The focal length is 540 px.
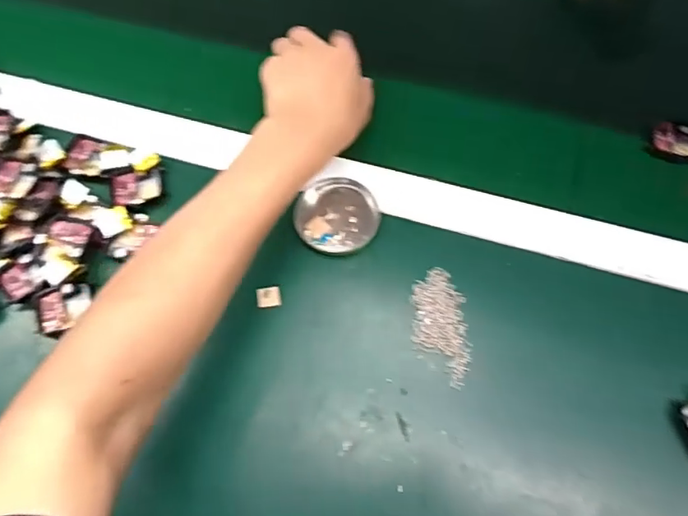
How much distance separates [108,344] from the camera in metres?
0.280

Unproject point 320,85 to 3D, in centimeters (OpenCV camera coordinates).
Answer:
(-1.7, -12.8, 39.9)

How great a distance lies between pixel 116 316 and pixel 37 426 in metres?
0.061

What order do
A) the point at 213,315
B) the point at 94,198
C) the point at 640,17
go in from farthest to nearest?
1. the point at 640,17
2. the point at 94,198
3. the point at 213,315

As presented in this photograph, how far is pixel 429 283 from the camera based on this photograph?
0.415 m

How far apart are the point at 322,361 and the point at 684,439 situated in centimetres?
26.5

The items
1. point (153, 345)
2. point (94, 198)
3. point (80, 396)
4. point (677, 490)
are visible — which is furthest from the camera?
point (94, 198)

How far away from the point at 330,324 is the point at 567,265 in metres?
0.195

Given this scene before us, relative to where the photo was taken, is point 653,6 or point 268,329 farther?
point 653,6

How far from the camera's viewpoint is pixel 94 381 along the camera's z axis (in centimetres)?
27.0

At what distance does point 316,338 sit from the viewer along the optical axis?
17.15 inches

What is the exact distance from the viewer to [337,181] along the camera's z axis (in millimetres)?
453

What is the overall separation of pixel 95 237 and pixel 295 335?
175mm

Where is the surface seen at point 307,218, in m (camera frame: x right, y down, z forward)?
(-0.029, -0.032, 0.439)

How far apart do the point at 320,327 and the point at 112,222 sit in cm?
18.7

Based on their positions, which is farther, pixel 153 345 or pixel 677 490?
pixel 677 490

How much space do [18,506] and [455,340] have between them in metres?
0.279

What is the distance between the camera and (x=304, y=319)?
440 millimetres

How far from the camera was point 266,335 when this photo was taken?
44.5cm

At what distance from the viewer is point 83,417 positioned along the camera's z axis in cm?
26.0

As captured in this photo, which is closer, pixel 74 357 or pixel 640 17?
pixel 74 357

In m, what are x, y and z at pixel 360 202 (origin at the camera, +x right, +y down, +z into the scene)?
(0.014, -0.046, 0.445)

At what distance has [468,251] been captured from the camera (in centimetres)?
43.1
